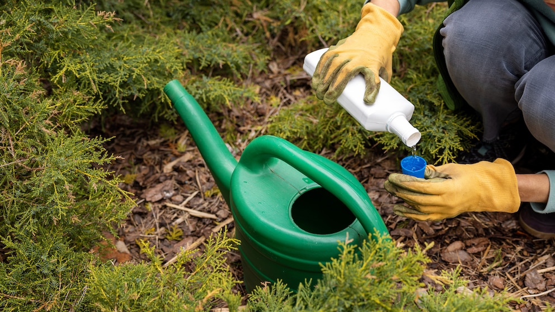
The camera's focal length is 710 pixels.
**Question:** Checking: how far is the white plastic bottle from my camera right now?
**Answer:** About 1.18m.

**Question:** Say the depth of the yellow gardening glove near column 456, row 190.
**Answer:** About 1.19m.

**Question:** I want to know how far the green watering can near column 281, row 201 is from the bottle nozzle near column 404, row 130.
**Answer:** About 0.23m.

**Question:** For this image, determine the depth of the green watering can.
**Answer:** About 1.18m.

**Question:** Where along the depth axis is the spot at column 299, row 128, counting from the camera?
**Answer:** About 1.58m.

